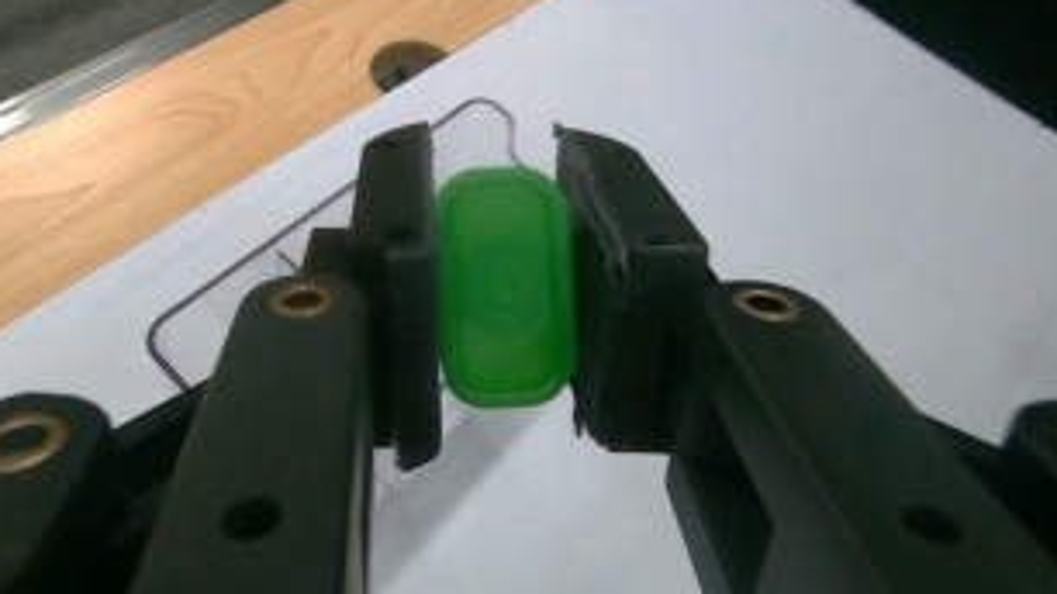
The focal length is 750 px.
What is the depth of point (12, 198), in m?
0.332
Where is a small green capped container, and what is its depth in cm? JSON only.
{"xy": [506, 291], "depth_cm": 9.4}
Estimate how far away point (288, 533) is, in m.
0.051
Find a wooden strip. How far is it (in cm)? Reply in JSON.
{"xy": [56, 212], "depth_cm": 33.2}
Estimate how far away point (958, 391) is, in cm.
32.1
